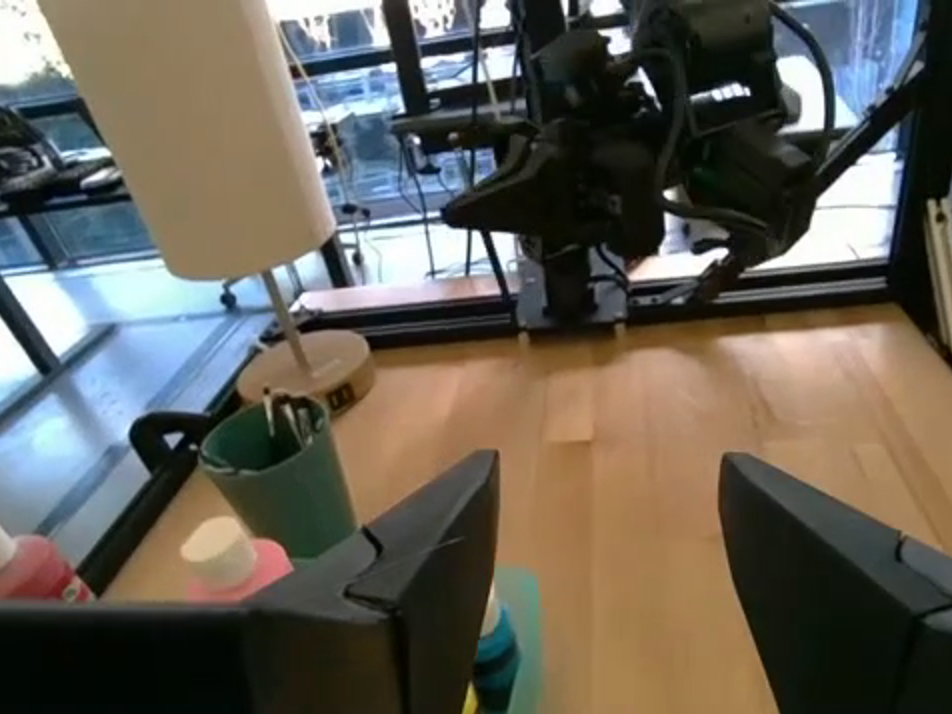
What movement along the gripper's own three axes takes its tips to the green cup?
Answer: left: 7.2 in; down: 5.9 in; forward: 10.3 in
Left or right: which way must the jaws travel to line up with the pink bottle seen at (x=7, y=569)?
Answer: left
How far into the scene is the pink bottle seen at (x=7, y=569), counting from the camera?
Answer: 13.2 in
